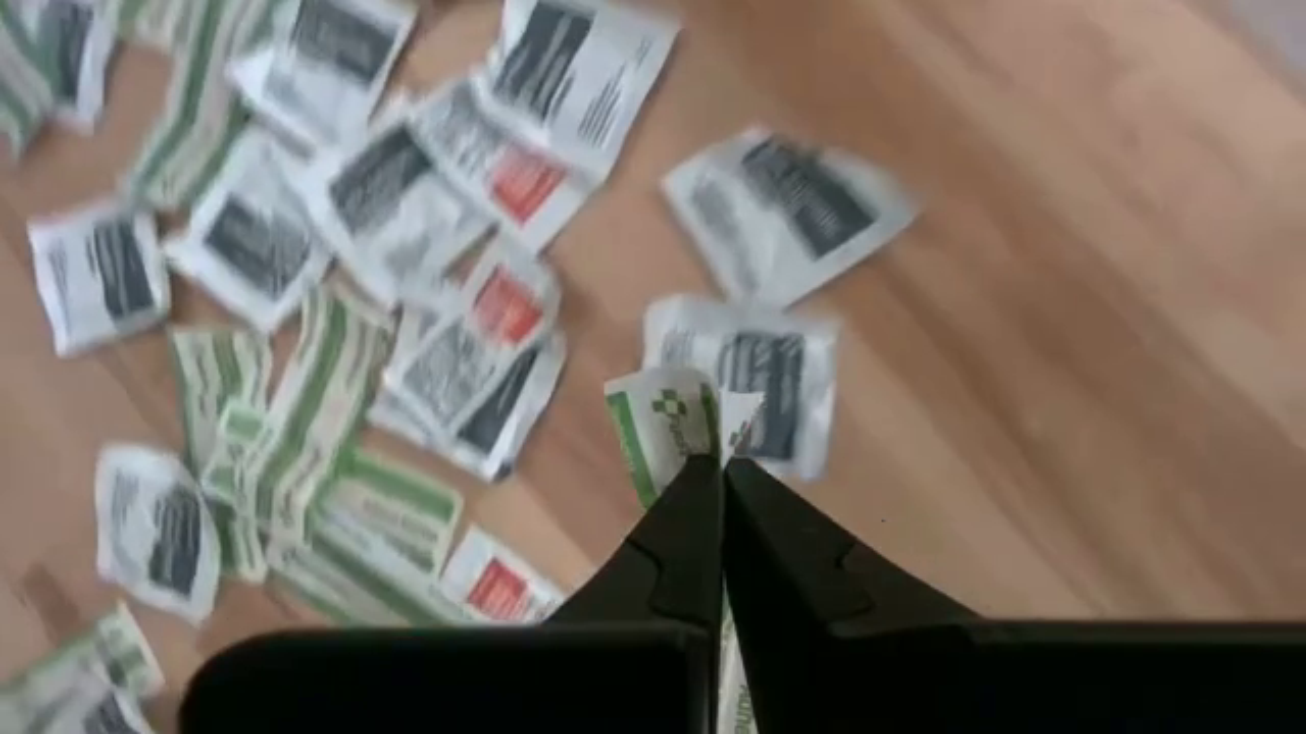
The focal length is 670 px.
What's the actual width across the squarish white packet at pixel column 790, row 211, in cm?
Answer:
4.9 centimetres
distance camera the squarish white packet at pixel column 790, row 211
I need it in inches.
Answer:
7.2 inches
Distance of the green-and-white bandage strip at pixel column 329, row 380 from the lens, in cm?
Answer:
21.1 centimetres
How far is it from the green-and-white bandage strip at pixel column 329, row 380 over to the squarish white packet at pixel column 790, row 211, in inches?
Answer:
6.0 inches
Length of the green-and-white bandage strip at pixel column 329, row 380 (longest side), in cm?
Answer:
8.1 centimetres
